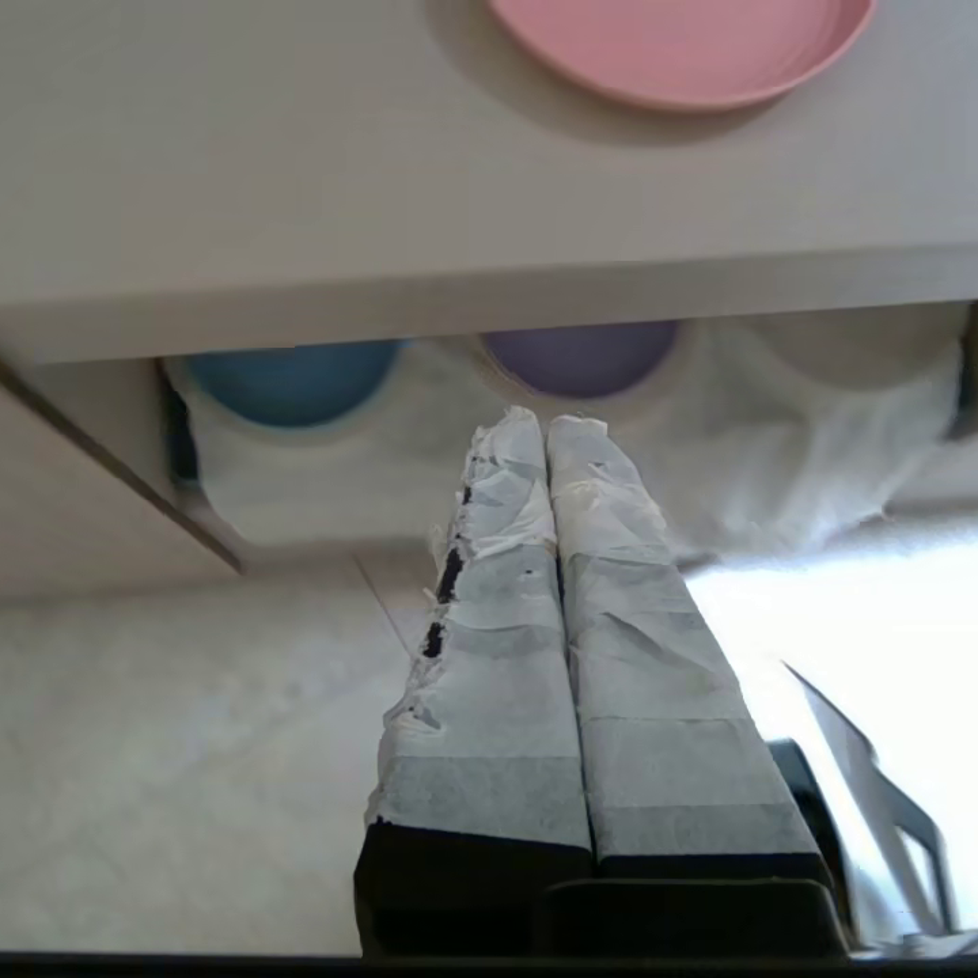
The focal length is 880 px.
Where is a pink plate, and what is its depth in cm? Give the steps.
Pixel: (682, 56)
Endpoints: (535, 56), (840, 56)
Span in the image = 840 - 535 = 305 px
Real span: about 13.6 cm
Distance from the camera = focal length * real span / span in the image = 880 * 13.6 / 305 = 39.2 cm
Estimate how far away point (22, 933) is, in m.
1.12
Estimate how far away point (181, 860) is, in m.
1.16
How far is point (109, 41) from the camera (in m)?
0.38
